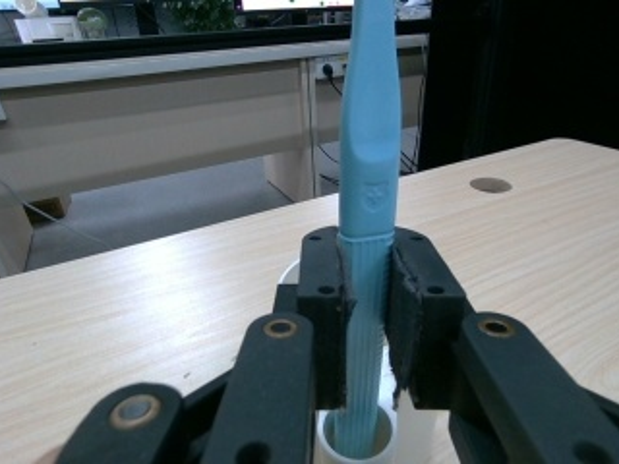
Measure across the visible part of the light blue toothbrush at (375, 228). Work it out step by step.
True size ≈ 1.2 cm
Edge pixels: (339, 227), (395, 230)
Size in the image = √((395 - 339)² + (230 - 227)²) = 56 px
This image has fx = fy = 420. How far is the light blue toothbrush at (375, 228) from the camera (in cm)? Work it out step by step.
Distance = focal length × true size / size in the image = 420 × 1.2 / 56 = 9.0 cm
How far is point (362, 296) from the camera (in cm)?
9.6
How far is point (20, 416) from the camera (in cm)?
24.3
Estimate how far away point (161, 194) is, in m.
2.250
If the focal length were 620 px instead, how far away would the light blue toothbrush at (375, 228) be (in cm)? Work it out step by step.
Distance = focal length × true size / size in the image = 620 × 1.2 / 56 = 13.3 cm
